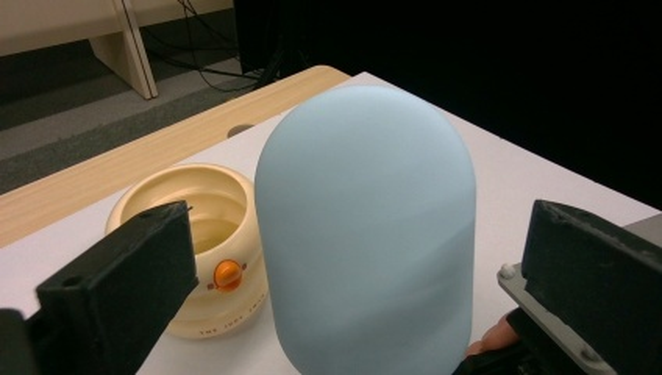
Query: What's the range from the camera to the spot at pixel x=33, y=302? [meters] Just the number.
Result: 0.267
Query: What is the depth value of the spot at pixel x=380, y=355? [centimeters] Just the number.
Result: 11.3
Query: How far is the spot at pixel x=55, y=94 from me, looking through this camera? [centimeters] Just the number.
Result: 157.6
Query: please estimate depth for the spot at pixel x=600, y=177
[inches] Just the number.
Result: 33.2
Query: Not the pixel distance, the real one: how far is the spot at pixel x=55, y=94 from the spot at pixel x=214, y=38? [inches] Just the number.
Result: 37.0
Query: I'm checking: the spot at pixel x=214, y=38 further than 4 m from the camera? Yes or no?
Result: No.
